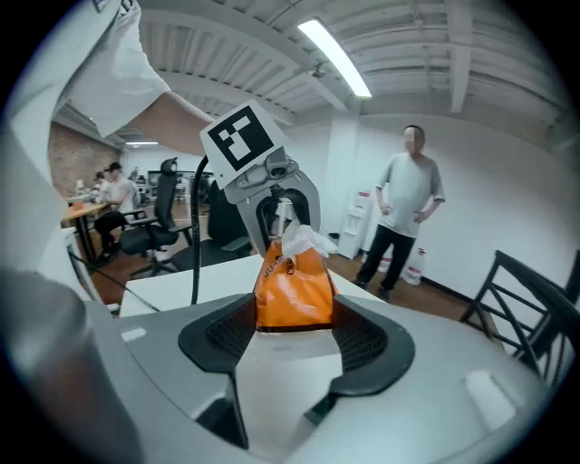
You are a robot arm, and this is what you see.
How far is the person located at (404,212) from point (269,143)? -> 1.438m
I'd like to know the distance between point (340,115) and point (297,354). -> 3.487m
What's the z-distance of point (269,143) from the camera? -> 0.127m
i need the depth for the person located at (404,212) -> 1.065m
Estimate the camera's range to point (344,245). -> 2.320m
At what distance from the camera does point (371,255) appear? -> 1.366m
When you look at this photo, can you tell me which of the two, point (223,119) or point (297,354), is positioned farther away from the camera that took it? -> Point (297,354)
